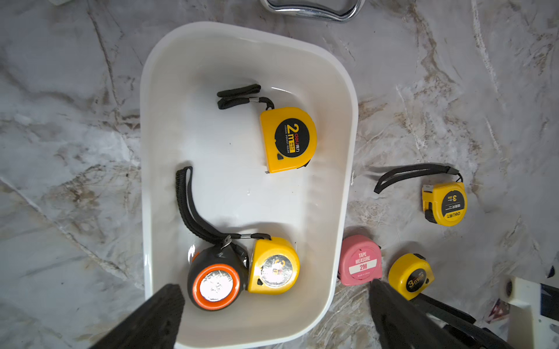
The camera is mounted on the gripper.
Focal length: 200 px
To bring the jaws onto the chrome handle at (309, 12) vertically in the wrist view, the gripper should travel one hundred forty-one millimetres up.
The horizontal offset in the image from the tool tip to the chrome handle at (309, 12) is thirty-three millimetres to the right.
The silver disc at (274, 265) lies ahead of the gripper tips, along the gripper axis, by eighty-nine millimetres.
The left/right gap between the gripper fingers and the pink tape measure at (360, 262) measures one hundred six millimetres to the right.
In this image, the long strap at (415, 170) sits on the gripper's right.
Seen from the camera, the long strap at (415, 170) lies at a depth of two hundred sixty-nine millimetres.
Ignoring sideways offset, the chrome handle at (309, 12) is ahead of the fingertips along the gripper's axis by one hundred eighty-five millimetres.
